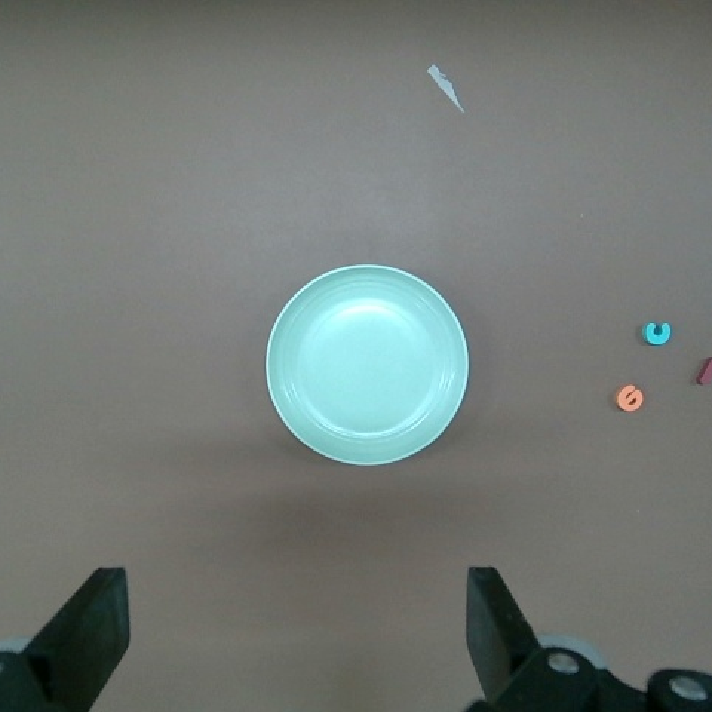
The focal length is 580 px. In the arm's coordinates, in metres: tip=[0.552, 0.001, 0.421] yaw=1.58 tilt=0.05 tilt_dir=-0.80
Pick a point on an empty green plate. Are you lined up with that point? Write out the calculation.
Empty green plate: at (368, 364)
Where the gripper would land: (341, 372)
Offset right in the picture ≈ 0.027 m
Offset up in the picture ≈ 0.008 m
Picture right, in the arm's axes = (cos(yaw), sin(yaw)) = (cos(1.58), sin(1.58)) = (-0.009, 1.000)
Picture up, in the arm's axes = (-sin(yaw), cos(yaw)) = (-1.000, -0.009)
Move = offset right × picture right + offset up × picture up = 0.027 × (-0.009, 1.000) + 0.008 × (-1.000, -0.009) = (-0.008, 0.027) m
Goal = tip + move = (0.552, 0.001) + (-0.008, 0.027) = (0.544, 0.028) m
Length of the move = √((-0.008)² + 0.027²) = 0.028 m
Lined up (within 0.02 m)? 0.028 ≥ 0.02, so no
